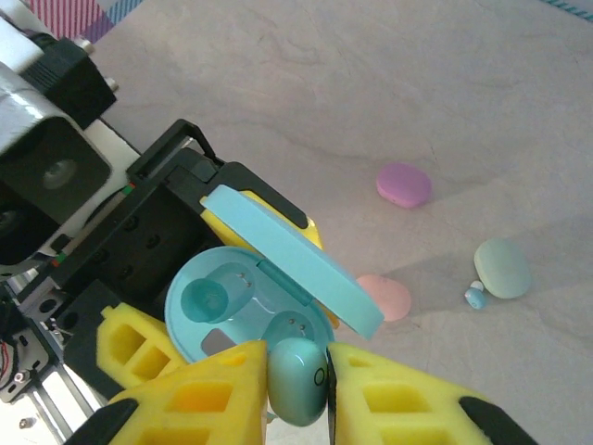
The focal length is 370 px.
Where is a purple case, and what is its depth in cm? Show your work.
Pixel: (403, 184)
Edges: (379, 172), (430, 198)
Apparent size = √((430 − 379)² + (198 − 172)²) = 57 px
True size ≈ 6.1 cm
Distance from the camera = focal length × true size ÷ apparent size = 370 × 6.1 ÷ 57 = 39.6 cm
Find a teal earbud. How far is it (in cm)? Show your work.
Pixel: (298, 381)
Edges: (297, 337), (297, 425)
Apparent size = 425 − 337 = 88 px
True size ≈ 2.1 cm
Distance from the camera = focal length × true size ÷ apparent size = 370 × 2.1 ÷ 88 = 8.8 cm
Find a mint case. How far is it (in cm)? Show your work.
Pixel: (501, 270)
Edges: (489, 239), (515, 297)
Apparent size = √((515 − 489)² + (297 − 239)²) = 64 px
True size ≈ 5.9 cm
Distance from the camera = focal length × true size ÷ apparent size = 370 × 5.9 ÷ 64 = 34.1 cm
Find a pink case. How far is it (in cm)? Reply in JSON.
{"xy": [384, 297], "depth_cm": 35.8}
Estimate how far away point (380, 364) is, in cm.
7.6
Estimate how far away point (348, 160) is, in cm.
43.8
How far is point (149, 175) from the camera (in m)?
0.146
